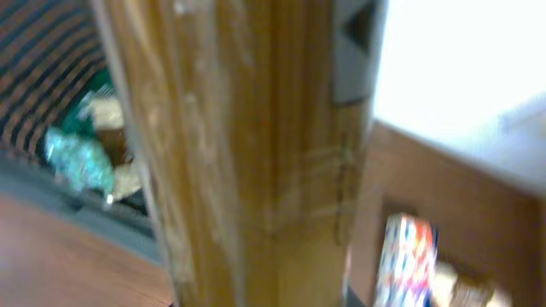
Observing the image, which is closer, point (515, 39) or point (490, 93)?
point (515, 39)

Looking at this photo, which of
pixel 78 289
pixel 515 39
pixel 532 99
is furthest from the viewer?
pixel 532 99

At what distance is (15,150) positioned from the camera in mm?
404

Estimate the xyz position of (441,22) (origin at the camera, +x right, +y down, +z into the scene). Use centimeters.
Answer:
(25.0, -19.1, 40.0)

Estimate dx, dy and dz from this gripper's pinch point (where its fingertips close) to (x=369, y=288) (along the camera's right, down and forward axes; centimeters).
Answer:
(17.6, 20.5, 39.2)

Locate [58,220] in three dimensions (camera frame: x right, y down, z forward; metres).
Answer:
(-0.346, 0.110, 0.448)

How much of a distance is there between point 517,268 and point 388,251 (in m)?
0.29

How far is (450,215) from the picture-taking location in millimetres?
566

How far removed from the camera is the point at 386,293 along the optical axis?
1.524 ft

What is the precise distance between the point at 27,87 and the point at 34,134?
0.236 feet

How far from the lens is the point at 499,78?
445 millimetres

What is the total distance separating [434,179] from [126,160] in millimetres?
597

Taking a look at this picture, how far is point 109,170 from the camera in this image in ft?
1.31

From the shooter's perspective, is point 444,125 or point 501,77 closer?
point 501,77

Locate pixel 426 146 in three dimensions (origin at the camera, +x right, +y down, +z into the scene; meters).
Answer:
(0.352, -0.015, 0.620)

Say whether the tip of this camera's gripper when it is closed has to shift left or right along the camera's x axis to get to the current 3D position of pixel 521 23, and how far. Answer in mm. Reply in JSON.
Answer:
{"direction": "right", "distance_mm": 337}

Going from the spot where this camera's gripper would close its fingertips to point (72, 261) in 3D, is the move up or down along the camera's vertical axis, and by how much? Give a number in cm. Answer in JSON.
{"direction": "down", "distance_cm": 13.5}

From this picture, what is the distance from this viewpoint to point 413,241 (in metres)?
0.47

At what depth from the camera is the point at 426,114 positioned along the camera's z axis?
570mm

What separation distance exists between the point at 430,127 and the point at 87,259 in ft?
2.28

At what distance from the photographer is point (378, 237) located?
524mm

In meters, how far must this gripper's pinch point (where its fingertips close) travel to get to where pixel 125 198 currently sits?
0.38

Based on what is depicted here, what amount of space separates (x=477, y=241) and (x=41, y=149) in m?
0.81

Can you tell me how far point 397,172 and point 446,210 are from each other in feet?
0.40

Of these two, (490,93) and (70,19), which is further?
(490,93)

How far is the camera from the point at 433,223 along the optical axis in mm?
554

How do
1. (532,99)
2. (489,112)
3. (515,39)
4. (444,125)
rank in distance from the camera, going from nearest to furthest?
(515,39) → (532,99) → (489,112) → (444,125)
